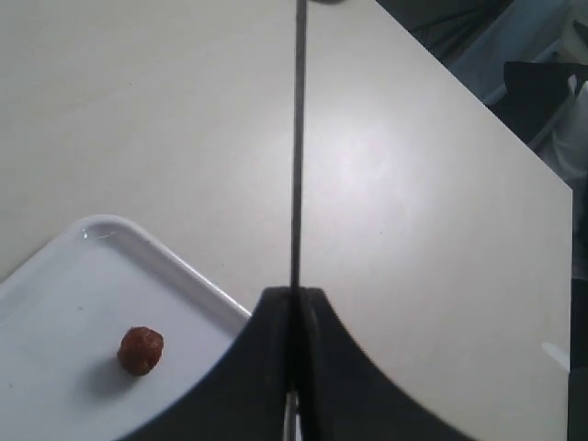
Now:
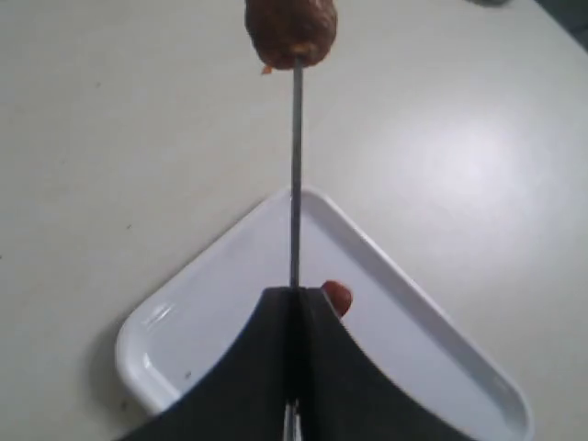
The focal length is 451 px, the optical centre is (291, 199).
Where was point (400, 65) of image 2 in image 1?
[234, 73]
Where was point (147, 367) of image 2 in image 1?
out of view
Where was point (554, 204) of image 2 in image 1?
[397, 198]
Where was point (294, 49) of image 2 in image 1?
moved
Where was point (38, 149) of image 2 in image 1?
out of view
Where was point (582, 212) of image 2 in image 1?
[424, 203]
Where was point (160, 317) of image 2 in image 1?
out of view
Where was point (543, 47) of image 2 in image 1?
[381, 48]
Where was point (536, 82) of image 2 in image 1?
[375, 82]
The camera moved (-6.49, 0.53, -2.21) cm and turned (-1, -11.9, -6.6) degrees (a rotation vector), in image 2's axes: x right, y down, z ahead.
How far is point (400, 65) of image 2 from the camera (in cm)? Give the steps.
Same point in image 1: (234, 73)
Lens distortion: small
Corrected for the turn = (234, 73) rotated by (1, 11.9, 6.6) degrees = (343, 64)
Shift in x = 343 − 400 = -57 px
Pixels from centre = 343 − 291 = 52 px
Depth = (focal length × move right − pixels from centre × move ahead) ÷ shift = (451 × (-6.49) − 52 × (-2.21)) ÷ (-57) = (-2926.99 − (-114.92)) ÷ (-57) = -2812.07 ÷ (-57) = 49.3 cm
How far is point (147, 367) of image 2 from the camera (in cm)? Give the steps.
Same point in image 1: out of view, so can't triangulate
Depth by eye ≈ 25.6 cm
